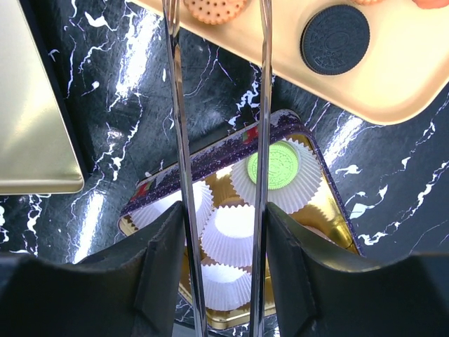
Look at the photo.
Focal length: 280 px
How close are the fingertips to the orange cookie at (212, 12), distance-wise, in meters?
~0.134 m.

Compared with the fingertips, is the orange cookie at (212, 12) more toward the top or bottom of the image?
Top.

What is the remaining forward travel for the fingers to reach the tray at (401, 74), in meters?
~0.111 m.

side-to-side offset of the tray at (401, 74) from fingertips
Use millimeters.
137 mm to the right.

